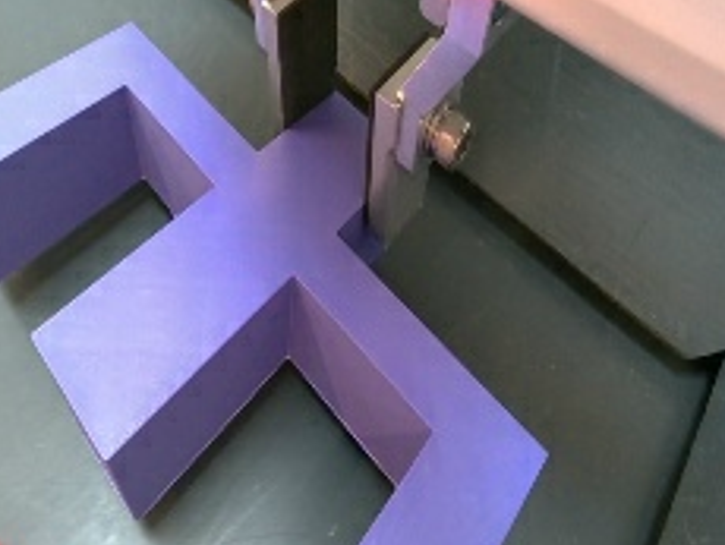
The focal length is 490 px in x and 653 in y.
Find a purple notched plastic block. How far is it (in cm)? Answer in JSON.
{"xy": [253, 272], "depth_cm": 12.3}
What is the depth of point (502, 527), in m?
0.098
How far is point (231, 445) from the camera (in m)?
0.141
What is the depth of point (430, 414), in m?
0.107
